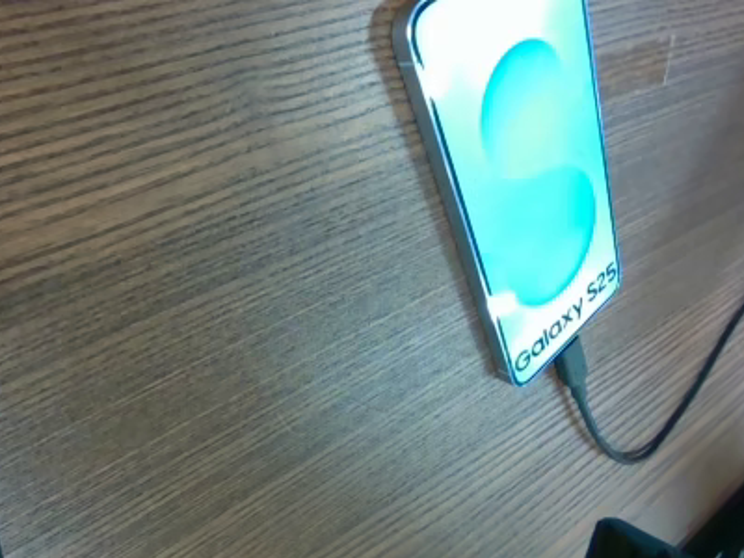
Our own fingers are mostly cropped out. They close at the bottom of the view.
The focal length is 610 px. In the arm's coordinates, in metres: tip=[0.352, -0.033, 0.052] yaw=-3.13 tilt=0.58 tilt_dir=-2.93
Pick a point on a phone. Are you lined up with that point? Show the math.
Phone: at (495, 54)
Going straight down, the gripper lands at: (147, 392)
Offset right in the picture ≈ 0.104 m
Offset up in the picture ≈ 0.082 m
Picture right, in the arm's axes = (cos(yaw), sin(yaw)) = (cos(-3.13), sin(-3.13)) = (-1.000, -0.012)
Picture up, in the arm's axes = (-sin(yaw), cos(yaw)) = (0.012, -1.000)
Move = offset right * picture right + offset up * picture up = 0.104 * (-1.000, -0.012) + 0.082 * (0.012, -1.000) = (-0.103, -0.083) m
Goal = tip + move = (0.352, -0.033) + (-0.103, -0.083) = (0.249, -0.116) m
Length of the move = sqrt((-0.103)^2 + (-0.083)^2) = 0.132 m
Lined up (within 0.02 m)? 0.132 >= 0.02, so no
